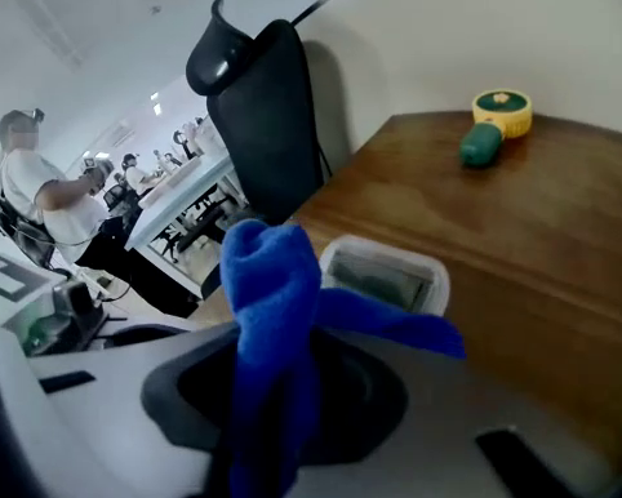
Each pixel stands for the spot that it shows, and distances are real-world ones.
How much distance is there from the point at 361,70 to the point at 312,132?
0.550 feet

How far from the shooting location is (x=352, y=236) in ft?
0.648

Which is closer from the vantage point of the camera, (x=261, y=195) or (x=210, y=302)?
(x=210, y=302)

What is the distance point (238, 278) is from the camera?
8.5 centimetres

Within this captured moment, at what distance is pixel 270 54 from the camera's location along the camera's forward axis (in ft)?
0.924

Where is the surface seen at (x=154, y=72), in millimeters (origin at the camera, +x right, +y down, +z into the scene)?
(-2472, -2831, 1742)

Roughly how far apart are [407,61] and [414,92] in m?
0.058

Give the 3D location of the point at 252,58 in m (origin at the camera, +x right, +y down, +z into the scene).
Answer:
(-0.122, -0.441, 0.312)

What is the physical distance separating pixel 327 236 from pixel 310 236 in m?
0.022

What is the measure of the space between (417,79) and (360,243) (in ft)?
1.077

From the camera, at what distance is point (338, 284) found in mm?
171

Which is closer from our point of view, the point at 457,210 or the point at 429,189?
the point at 457,210

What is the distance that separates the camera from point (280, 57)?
27.5 cm

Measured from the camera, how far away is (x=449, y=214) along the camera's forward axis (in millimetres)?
161

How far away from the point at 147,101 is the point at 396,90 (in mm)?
3946

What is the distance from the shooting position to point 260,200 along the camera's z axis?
71.2cm

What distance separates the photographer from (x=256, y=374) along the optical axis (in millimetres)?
76

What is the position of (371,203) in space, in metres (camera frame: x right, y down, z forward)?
(0.069, -0.051, 0.217)

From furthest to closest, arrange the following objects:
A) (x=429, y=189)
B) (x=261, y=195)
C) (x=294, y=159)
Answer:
(x=261, y=195), (x=294, y=159), (x=429, y=189)

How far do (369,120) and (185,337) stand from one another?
0.499 m

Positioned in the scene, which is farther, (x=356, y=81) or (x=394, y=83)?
(x=356, y=81)

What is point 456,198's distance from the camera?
168 mm

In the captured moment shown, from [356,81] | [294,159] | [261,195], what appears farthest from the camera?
[261,195]
